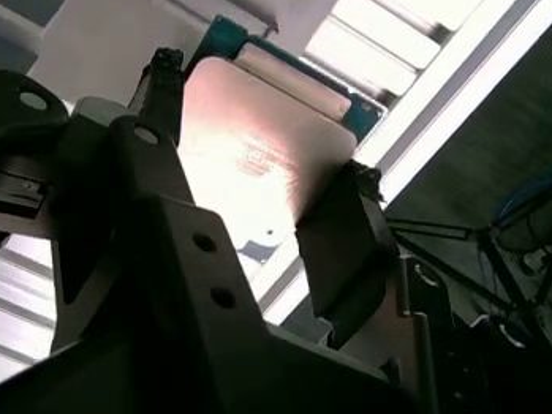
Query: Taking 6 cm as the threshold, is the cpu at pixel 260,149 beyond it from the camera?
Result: Yes.
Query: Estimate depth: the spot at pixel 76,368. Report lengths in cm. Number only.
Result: 6.9
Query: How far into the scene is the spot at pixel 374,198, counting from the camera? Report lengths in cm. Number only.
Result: 14.5
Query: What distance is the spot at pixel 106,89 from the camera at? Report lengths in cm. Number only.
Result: 30.5
